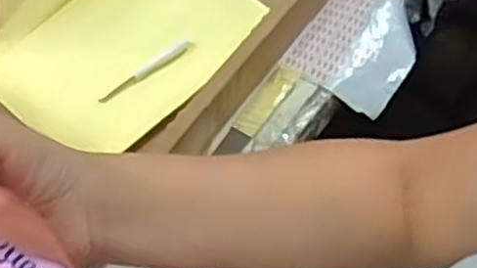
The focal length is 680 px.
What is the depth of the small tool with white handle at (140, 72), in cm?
52.2
